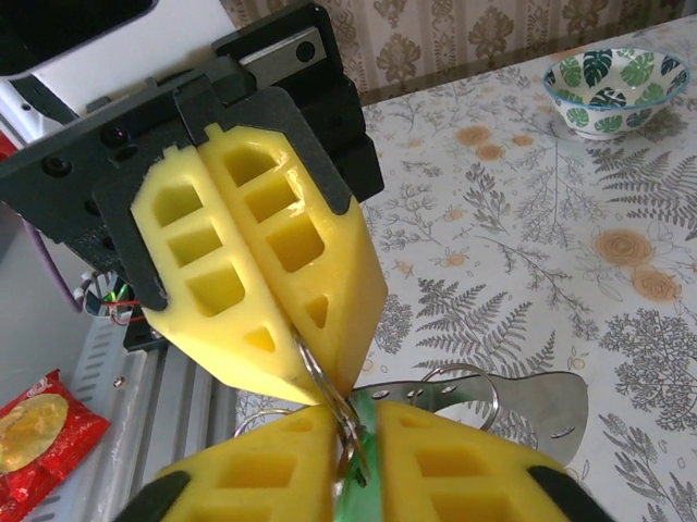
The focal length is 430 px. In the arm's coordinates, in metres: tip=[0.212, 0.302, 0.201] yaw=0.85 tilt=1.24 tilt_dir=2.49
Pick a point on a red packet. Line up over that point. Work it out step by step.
Red packet: pixel (49, 430)
Going straight down, the gripper lands at: (357, 422)
Offset right in the picture ≈ -0.261 m
Offset up in the picture ≈ 0.096 m
Picture right, in the arm's axes = (cos(yaw), sin(yaw)) = (cos(0.85), sin(0.85)) = (0.660, 0.751)
Picture up, in the arm's axes = (-sin(yaw), cos(yaw)) = (-0.751, 0.660)
Move = offset right × picture right + offset up × picture up = -0.261 × (0.660, 0.751) + 0.096 × (-0.751, 0.660) = (-0.244, -0.133) m
Target = tip + move = (0.212, 0.302) + (-0.244, -0.133) = (-0.032, 0.169) m
Distance to move = √((-0.244)² + (-0.133)²) = 0.278 m
Already lined up (within 0.02 m)? 0.278 ≥ 0.02, so no
